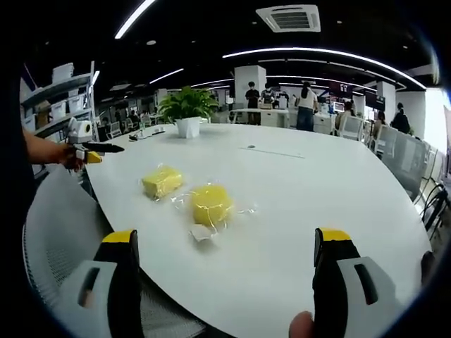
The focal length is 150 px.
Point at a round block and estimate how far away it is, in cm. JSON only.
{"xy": [210, 204], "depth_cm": 25.2}
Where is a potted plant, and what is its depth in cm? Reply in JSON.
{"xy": [187, 113], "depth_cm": 81.6}
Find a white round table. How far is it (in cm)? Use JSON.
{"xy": [296, 190], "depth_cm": 33.6}
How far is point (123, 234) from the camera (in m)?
0.081
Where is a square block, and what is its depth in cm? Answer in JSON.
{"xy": [162, 182], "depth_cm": 33.8}
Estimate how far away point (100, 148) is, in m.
0.315
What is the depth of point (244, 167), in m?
0.473
